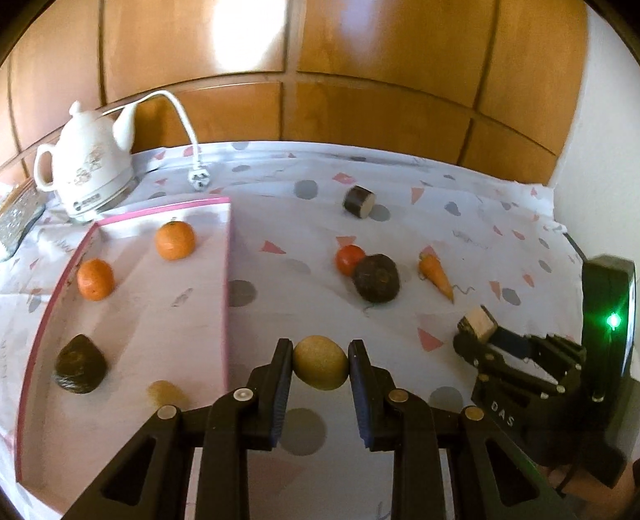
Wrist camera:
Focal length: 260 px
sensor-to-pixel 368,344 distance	0.18 metres
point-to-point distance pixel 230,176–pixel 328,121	0.21 metres
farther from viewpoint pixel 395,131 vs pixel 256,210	Pixel 395,131
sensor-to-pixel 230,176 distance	0.36 metres
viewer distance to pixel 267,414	0.07 metres
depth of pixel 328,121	0.42 metres
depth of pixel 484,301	0.23 metres
